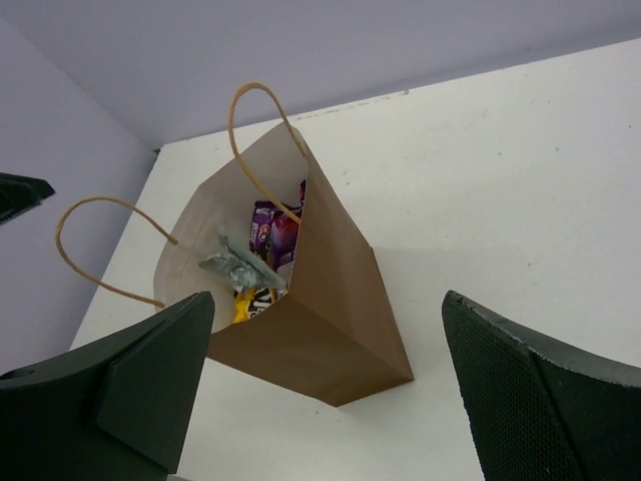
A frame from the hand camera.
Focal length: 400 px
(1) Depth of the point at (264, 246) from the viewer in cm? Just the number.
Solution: 46.1
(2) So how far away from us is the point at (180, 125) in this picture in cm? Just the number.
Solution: 96.7
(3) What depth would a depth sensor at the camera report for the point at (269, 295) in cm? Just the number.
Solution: 43.7
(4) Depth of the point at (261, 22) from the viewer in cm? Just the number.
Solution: 69.5
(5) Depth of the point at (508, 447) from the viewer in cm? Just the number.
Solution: 9.6
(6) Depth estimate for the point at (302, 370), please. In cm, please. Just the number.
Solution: 38.7
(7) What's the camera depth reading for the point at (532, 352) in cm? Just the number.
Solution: 8.7
